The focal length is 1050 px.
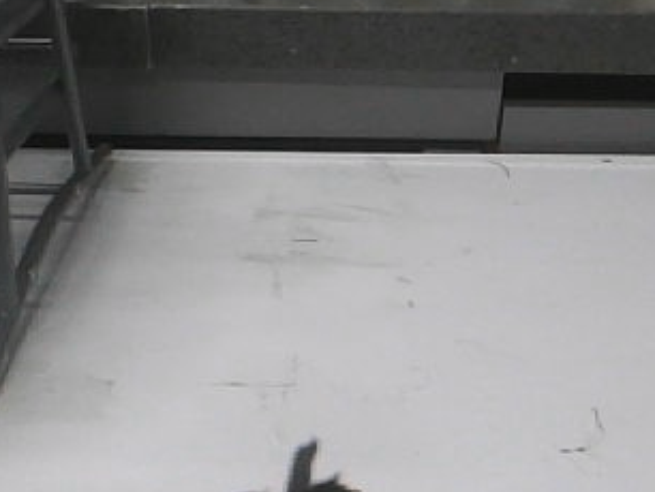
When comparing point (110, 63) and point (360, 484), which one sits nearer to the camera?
point (360, 484)

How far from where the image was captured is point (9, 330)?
1.534 feet

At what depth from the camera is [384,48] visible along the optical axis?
2.174ft

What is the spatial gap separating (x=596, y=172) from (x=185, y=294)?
293mm

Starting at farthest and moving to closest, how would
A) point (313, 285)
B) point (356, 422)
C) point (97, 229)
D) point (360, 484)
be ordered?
point (97, 229) > point (313, 285) > point (356, 422) > point (360, 484)

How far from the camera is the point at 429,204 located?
0.629 meters

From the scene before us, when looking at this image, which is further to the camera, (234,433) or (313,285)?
(313,285)

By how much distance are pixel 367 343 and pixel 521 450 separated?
0.320 feet

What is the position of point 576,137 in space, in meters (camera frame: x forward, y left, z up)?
(0.702, -0.162, 0.070)

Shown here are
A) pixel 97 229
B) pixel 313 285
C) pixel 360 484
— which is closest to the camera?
pixel 360 484

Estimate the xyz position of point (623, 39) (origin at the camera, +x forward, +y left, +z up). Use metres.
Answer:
(0.661, -0.180, 0.125)

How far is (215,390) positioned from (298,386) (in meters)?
0.036

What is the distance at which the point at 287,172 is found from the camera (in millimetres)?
666

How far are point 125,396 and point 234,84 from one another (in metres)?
0.289

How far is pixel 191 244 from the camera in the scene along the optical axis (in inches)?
22.59

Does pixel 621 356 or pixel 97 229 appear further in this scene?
pixel 97 229

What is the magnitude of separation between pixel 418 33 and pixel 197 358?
28.3 centimetres

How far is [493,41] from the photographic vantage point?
662 millimetres

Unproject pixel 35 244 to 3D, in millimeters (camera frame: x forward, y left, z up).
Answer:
(522, 146, 1)

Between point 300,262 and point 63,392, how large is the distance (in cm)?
16.0

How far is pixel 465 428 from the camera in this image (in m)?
0.431

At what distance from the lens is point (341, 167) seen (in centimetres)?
67.5

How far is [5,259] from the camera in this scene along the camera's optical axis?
18.35 inches
